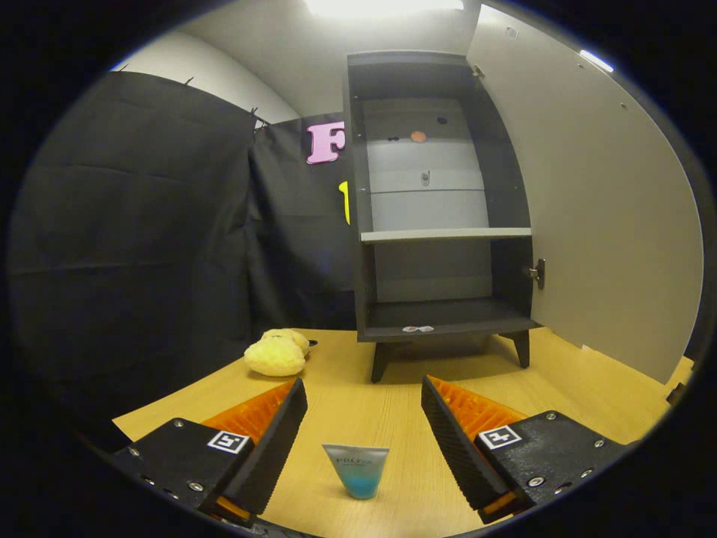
- Of the two, the spot at pixel 396,444 and the spot at pixel 393,181, which one is farther back?
- the spot at pixel 393,181
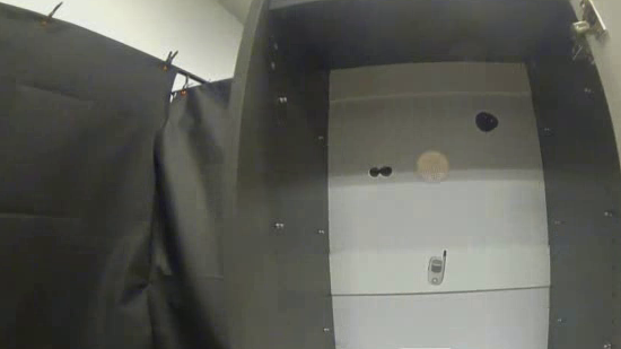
- Of the two, the grey cabinet at pixel 282,211 and the spot at pixel 376,173, which one is farther back?
- the spot at pixel 376,173
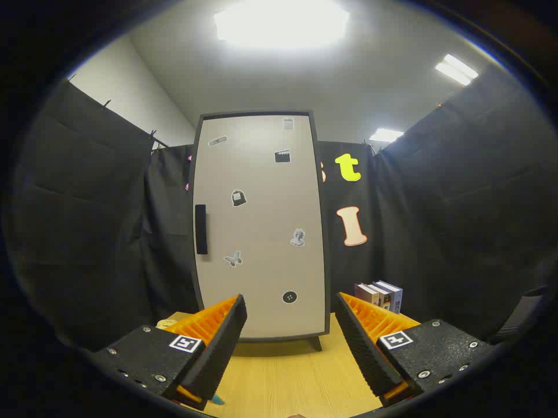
- Of the two, the spot at pixel 176,213 and the spot at pixel 373,216, which one is farther back?
- the spot at pixel 373,216
